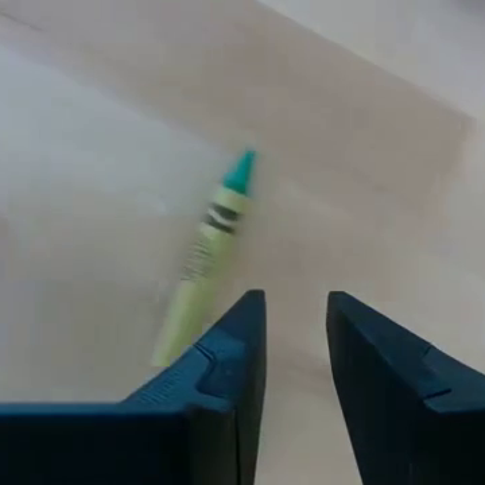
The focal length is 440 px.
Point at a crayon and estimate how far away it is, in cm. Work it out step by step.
Pixel: (205, 256)
Edge pixels: (190, 254), (224, 266)
Apparent size = √((224 - 190)² + (266 - 254)²) = 36 px
Real size ≈ 1.1 cm
Distance = focal length · real size / apparent size = 440 · 1.1 / 36 = 13.4 cm
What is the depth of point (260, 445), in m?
0.145
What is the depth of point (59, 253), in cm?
13.1
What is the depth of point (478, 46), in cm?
14.5
